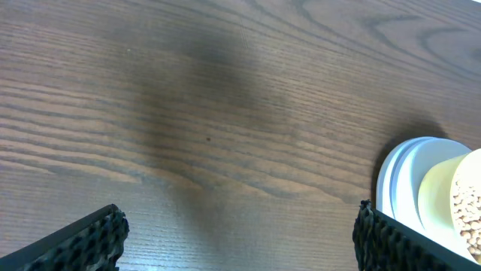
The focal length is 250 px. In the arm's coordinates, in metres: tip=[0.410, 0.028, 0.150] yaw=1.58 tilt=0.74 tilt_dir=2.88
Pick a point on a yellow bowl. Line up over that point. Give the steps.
Yellow bowl: at (461, 166)
Where the gripper would land: (203, 206)
Gap right in the image ≈ 0.230 m
Gap up in the image ≈ 0.038 m
Image right, in the arm's axes = (cos(yaw), sin(yaw)) = (cos(1.58), sin(1.58)) = (-0.009, 1.000)
Image up, in the arm's axes = (-sin(yaw), cos(yaw)) = (-1.000, -0.009)
Move = gap right * image right + gap up * image up = 0.230 * (-0.009, 1.000) + 0.038 * (-1.000, -0.009) = (-0.040, 0.230) m
New position = tip + move = (0.410, 0.028) + (-0.040, 0.230) = (0.370, 0.258) m
Distance to move = sqrt((-0.040)^2 + 0.230^2) = 0.233 m
Lined up already (within 0.02 m)? 0.233 >= 0.02, so no
